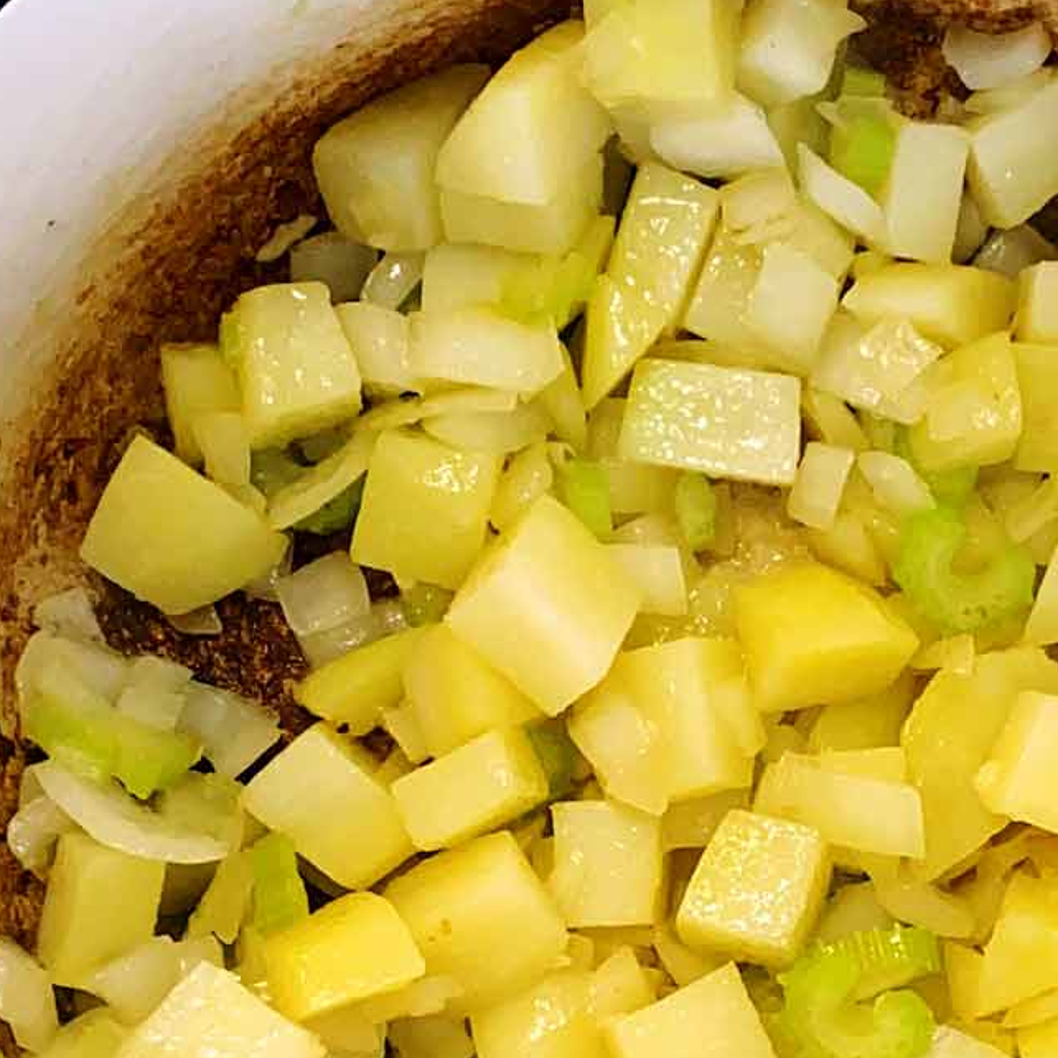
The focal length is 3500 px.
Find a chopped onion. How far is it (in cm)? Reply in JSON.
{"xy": [129, 821], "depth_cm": 41.3}
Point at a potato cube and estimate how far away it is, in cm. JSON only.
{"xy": [546, 607], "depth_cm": 40.3}
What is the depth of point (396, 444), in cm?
41.3
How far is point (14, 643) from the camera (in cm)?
41.6
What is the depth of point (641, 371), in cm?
41.5
